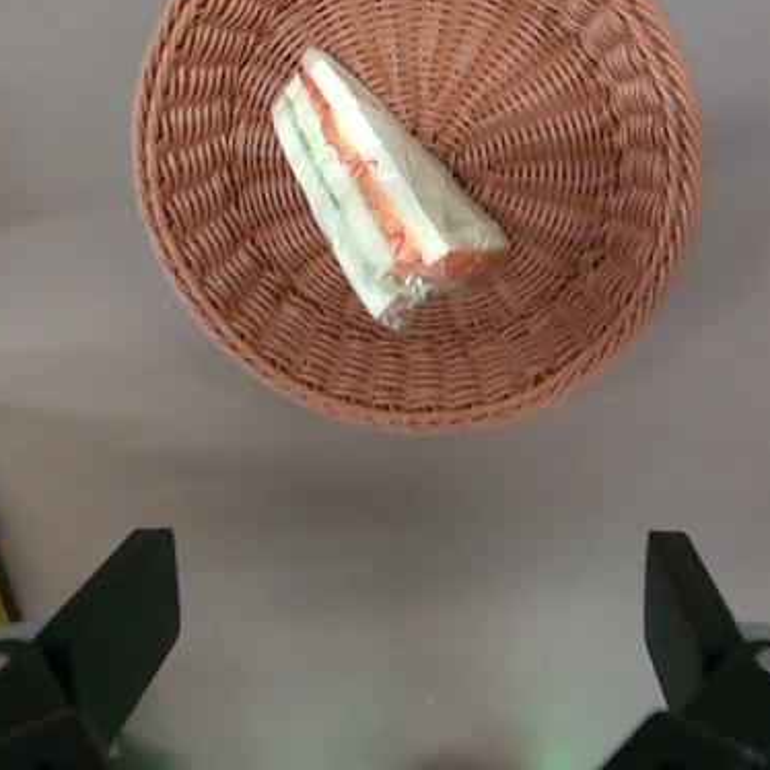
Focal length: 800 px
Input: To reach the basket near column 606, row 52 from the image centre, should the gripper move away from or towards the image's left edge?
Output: away from
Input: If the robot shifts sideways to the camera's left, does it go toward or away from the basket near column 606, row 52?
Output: away from
